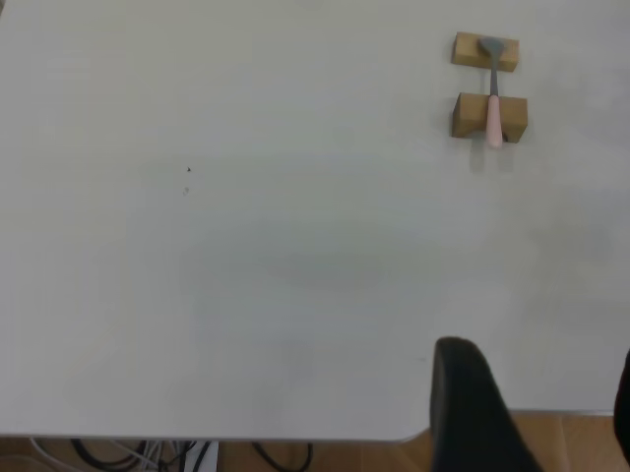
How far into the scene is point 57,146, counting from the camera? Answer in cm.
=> 56.9
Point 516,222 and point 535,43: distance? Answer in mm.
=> 212
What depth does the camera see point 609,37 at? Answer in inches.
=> 24.5
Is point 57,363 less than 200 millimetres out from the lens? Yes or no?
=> No
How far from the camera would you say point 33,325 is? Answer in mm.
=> 491
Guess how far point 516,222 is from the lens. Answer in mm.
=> 530
